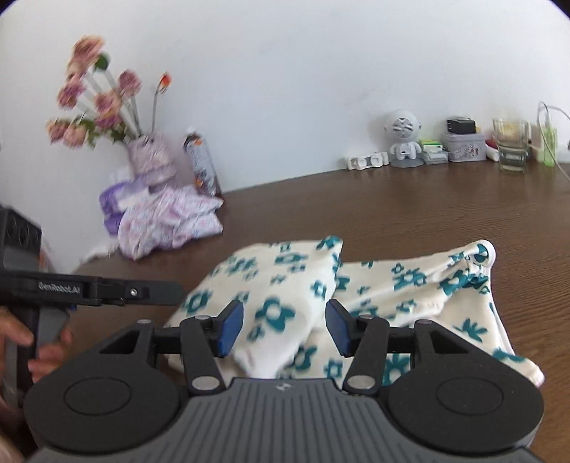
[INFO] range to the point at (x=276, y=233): 359 mm
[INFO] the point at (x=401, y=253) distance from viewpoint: 247 mm
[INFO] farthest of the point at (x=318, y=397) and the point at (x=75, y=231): the point at (x=75, y=231)
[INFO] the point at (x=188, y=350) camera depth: 70 mm
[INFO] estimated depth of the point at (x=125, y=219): 472 mm
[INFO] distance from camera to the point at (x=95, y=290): 146 mm
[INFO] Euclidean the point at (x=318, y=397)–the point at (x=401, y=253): 225 mm
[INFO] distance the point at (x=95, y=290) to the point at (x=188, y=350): 126 mm
